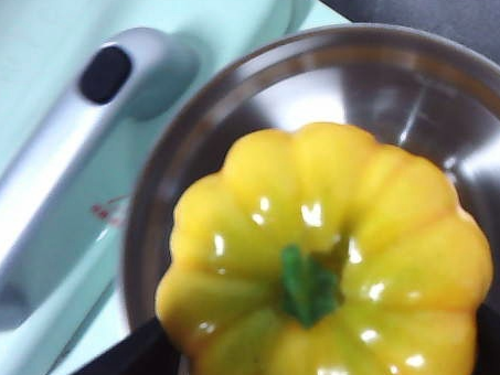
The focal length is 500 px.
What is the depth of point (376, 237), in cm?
10.4
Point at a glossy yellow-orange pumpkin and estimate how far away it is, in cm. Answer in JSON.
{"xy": [323, 287], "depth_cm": 10.4}
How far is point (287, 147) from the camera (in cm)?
11.1
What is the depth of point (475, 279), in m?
0.104
